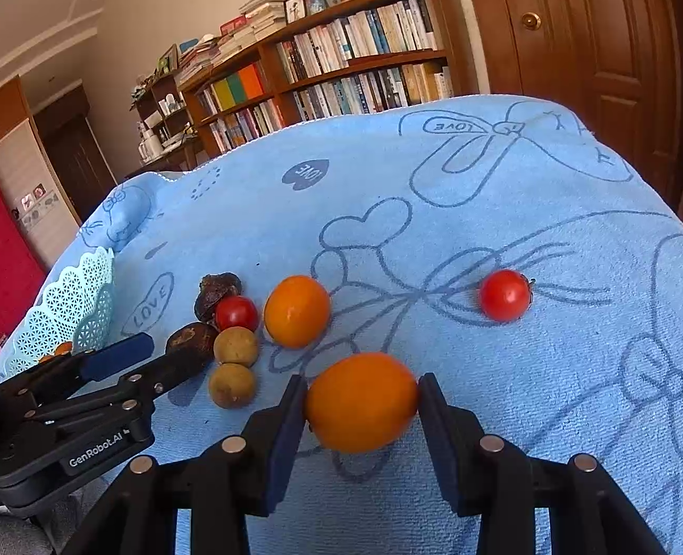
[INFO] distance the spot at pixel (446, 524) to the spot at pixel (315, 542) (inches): 2.2
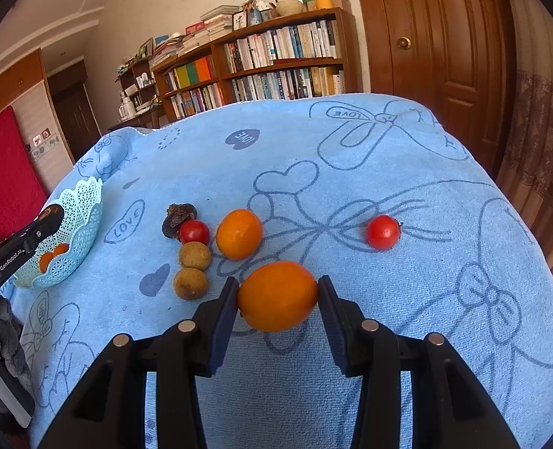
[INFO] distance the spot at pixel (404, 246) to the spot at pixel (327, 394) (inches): 5.0
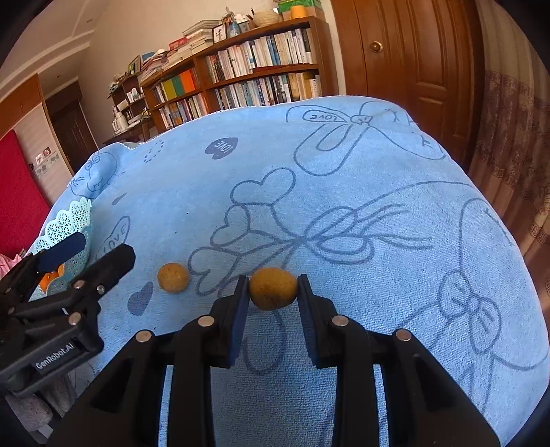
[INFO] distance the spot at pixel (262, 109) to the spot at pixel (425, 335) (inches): 18.5
